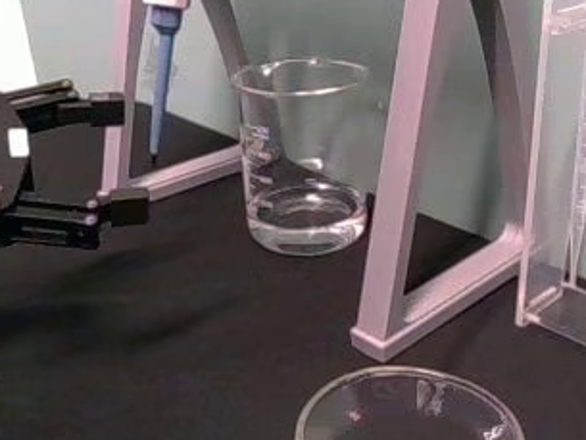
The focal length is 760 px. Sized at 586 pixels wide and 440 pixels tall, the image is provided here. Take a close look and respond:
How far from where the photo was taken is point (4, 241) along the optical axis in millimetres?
362

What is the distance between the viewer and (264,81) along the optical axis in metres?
0.54

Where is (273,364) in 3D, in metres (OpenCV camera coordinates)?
(-0.010, 0.079, 0.417)

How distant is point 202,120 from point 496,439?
66.3 cm

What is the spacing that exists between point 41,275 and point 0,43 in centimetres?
66.3

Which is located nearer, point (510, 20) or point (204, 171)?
point (510, 20)

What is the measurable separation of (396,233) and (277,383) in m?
0.10

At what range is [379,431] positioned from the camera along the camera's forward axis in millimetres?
164

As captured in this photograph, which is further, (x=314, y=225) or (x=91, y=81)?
(x=91, y=81)

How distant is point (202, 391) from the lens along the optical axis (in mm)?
399

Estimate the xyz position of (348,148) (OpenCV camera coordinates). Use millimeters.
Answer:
(38, -48, 508)

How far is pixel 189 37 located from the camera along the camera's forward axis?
29.73 inches

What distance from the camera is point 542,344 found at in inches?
16.21

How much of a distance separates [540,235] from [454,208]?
13.9cm

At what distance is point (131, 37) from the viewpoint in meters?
0.56

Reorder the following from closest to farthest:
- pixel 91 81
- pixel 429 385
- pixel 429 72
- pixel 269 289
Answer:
pixel 429 385 < pixel 429 72 < pixel 269 289 < pixel 91 81

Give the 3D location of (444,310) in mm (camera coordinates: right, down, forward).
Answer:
(88, 52, 433)

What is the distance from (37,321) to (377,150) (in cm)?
25.5

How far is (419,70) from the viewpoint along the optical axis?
36.8cm

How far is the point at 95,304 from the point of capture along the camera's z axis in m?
0.48

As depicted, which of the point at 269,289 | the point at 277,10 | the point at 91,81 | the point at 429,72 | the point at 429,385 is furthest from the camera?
the point at 91,81

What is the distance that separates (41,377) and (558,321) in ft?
0.94

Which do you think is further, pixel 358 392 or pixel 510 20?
pixel 510 20
